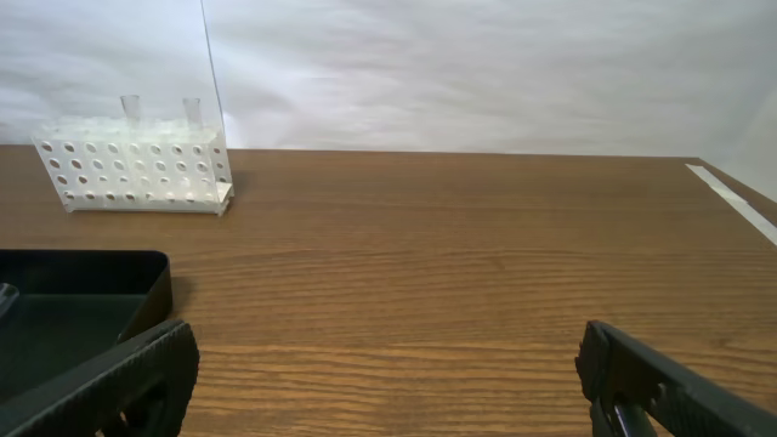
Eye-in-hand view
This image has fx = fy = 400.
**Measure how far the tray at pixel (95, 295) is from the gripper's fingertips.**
34.8 cm

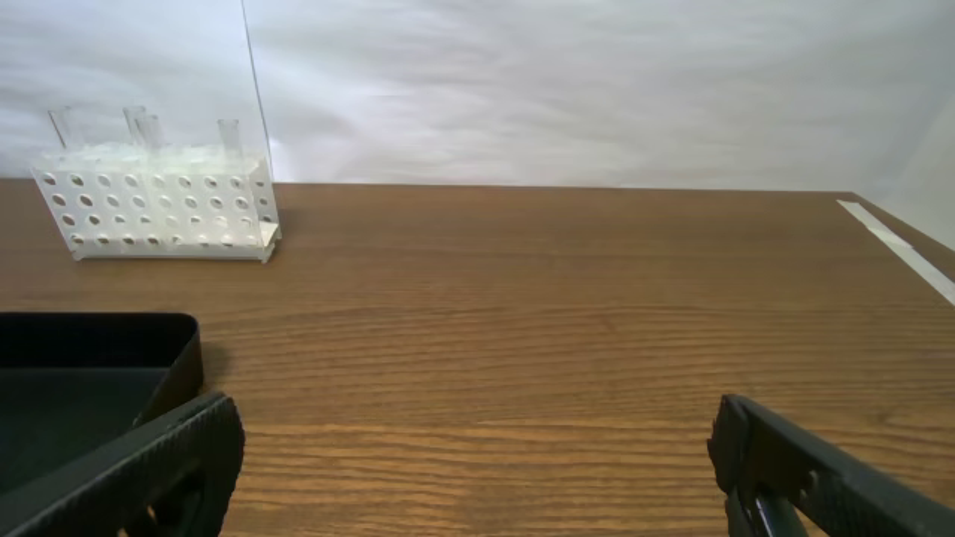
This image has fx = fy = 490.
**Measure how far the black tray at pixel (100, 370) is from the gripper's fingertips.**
34.7 cm

